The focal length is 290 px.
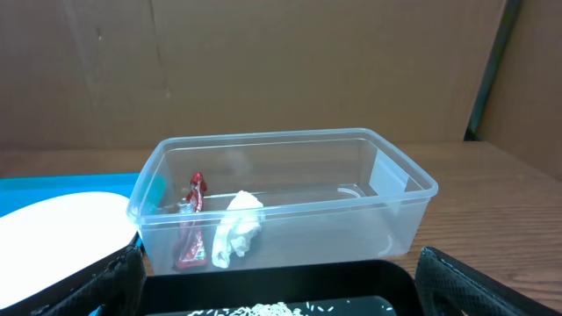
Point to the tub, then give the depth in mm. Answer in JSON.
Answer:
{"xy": [386, 175], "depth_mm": 398}

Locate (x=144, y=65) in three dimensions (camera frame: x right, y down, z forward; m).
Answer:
(-0.259, -0.177, 0.548)

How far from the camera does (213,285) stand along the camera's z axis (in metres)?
0.268

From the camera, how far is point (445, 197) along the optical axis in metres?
0.465

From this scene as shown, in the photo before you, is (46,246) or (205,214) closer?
(205,214)

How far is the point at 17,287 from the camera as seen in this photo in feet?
0.958

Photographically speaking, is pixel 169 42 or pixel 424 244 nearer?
pixel 424 244

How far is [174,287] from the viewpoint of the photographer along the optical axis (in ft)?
0.869

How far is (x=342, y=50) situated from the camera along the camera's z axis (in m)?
0.571

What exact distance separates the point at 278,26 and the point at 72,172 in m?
0.471

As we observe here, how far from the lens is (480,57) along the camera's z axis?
60.4 cm

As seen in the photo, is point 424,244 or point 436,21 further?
point 436,21

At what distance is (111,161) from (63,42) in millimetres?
233

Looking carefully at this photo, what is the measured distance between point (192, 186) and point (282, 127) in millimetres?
294

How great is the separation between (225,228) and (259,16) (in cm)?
41.8

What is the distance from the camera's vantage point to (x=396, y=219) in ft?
1.026

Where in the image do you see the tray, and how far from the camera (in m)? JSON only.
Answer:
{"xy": [291, 274], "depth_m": 0.271}

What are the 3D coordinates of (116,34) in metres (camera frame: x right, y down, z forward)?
(-0.299, -0.225, 0.520)

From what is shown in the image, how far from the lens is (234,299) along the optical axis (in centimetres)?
27.5
